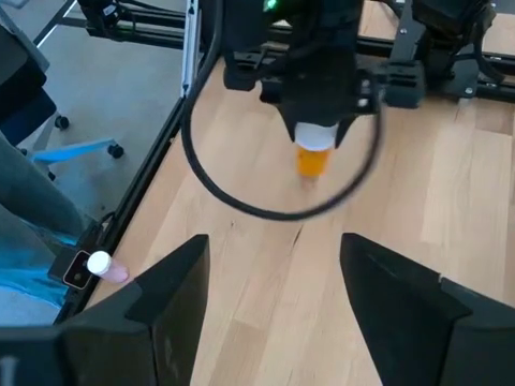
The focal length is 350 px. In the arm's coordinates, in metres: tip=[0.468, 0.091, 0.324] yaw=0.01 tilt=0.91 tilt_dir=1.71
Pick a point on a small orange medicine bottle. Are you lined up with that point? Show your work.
Small orange medicine bottle: at (314, 159)
Where the gripper would land, going straight down: (304, 353)
Error right in the picture ≈ 0.030 m
Error up in the picture ≈ 0.223 m
Picture right, in the arm's axes = (cos(yaw), sin(yaw)) = (cos(0.01), sin(0.01)) = (1.000, 0.010)
Picture up, in the arm's axes = (-sin(yaw), cos(yaw)) = (-0.010, 1.000)
Move = error right × picture right + error up × picture up = 0.030 × (1.000, 0.010) + 0.223 × (-0.010, 1.000) = (0.028, 0.223) m
Target = tip + move = (0.468, 0.091) + (0.028, 0.223) = (0.496, 0.314) m
Length of the move = √(0.028² + 0.223²) = 0.225 m
Lined up (within 0.02 m)? 0.225 ≥ 0.02, so no
